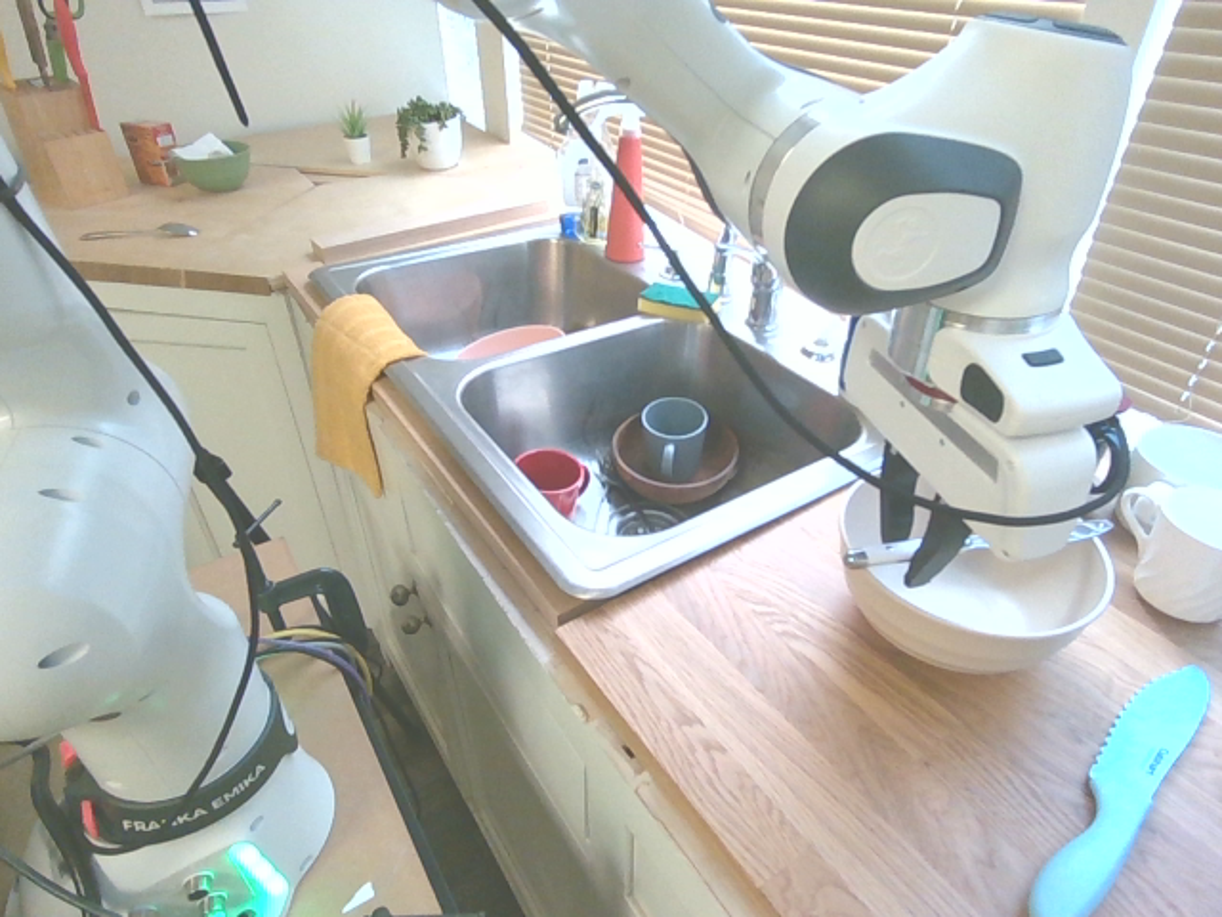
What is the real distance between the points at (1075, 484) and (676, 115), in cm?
28.5
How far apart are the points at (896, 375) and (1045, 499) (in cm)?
13.7
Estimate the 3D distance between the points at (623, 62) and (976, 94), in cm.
16.7
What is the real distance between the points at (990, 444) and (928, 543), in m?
0.11
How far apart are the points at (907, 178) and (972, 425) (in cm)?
16.8
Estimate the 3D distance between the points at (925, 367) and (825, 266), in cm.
11.5
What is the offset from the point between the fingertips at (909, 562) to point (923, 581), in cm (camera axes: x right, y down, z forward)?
-0.3, 0.9, -3.1
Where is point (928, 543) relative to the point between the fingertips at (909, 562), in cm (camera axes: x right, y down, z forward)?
-0.7, -2.0, -4.9
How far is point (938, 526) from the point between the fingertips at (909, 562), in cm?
7.2
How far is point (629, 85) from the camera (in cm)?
39.0
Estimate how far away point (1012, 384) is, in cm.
37.2
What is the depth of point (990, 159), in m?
0.32
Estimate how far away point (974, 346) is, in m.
0.39
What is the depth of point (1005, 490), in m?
0.40
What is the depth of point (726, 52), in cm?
39.2
